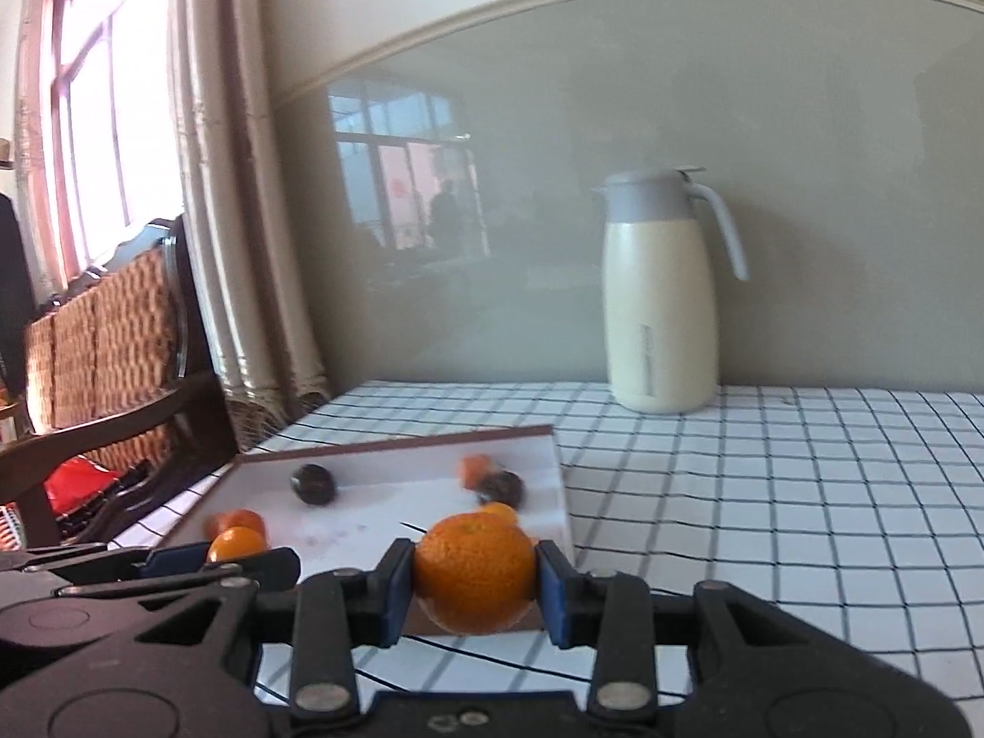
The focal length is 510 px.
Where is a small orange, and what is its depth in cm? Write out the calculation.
Position in the image: (474, 572)
Endpoints: (474, 512), (474, 634)
Size in pixels = 634 - 512 = 122 px
Physical size ~ 3.2 cm
Distance = focal length * physical size / size in pixels = 510 * 3.2 / 122 = 13.4 cm
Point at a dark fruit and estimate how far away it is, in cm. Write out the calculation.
Position in the image: (314, 483)
Endpoints: (298, 469), (331, 501)
Size in pixels = sqrt((331 - 298)**2 + (501 - 469)**2) = 46 px
Physical size ~ 4.5 cm
Distance = focal length * physical size / size in pixels = 510 * 4.5 / 46 = 49.9 cm
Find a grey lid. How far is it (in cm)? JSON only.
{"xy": [653, 195], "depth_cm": 46.7}
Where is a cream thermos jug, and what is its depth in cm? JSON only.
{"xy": [657, 275], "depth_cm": 49.2}
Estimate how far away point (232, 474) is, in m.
0.491
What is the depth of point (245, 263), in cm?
76.0
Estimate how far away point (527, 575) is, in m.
0.125
